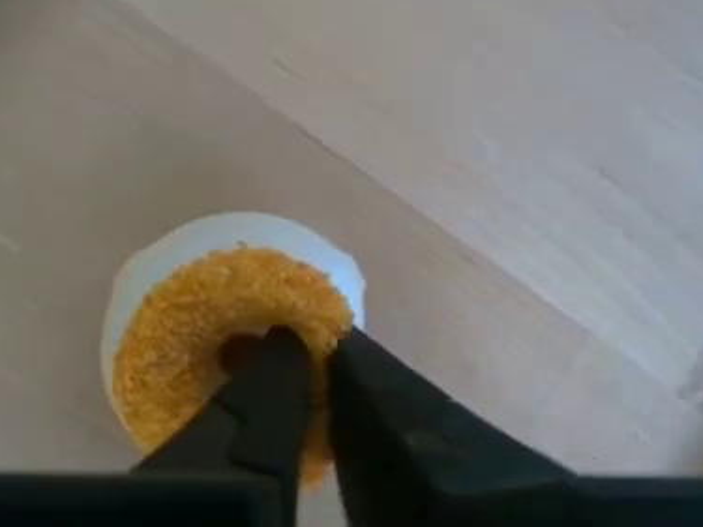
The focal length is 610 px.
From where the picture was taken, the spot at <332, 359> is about 9.8 centimeters away.
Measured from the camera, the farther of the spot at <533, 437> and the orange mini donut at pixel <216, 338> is the spot at <533, 437>.
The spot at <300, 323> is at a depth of 10.0 centimeters.
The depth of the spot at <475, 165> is 13.1 centimeters.
